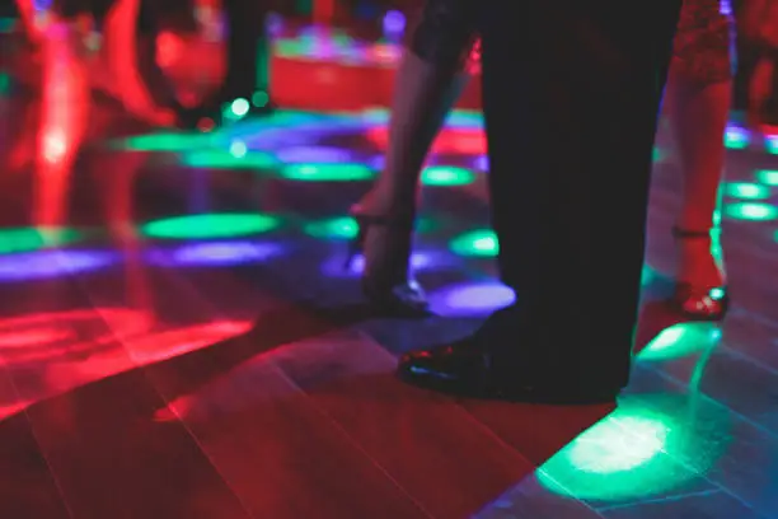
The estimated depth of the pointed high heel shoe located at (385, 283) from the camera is 2.30 metres.
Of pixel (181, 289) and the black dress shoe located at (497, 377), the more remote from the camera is pixel (181, 289).
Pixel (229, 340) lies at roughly 2.17 metres from the camera.
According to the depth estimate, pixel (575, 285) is 1.93 metres from the camera.
